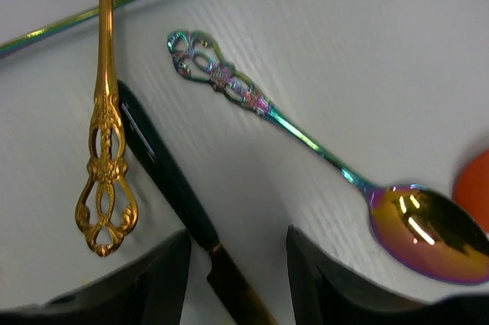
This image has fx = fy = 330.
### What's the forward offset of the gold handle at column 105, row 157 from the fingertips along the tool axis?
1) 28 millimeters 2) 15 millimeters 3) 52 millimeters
2)

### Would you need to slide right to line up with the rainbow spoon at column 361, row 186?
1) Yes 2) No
1)

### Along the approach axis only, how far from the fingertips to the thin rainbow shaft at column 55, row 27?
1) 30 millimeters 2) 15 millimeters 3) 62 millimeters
3)

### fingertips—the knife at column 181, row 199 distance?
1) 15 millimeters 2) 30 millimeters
2)

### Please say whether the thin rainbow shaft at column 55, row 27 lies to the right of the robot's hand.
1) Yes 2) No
2)

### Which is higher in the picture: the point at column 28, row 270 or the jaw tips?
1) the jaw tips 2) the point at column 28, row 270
1)

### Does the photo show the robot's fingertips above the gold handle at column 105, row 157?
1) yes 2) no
2)

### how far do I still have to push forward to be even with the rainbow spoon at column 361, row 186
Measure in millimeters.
15 millimeters.

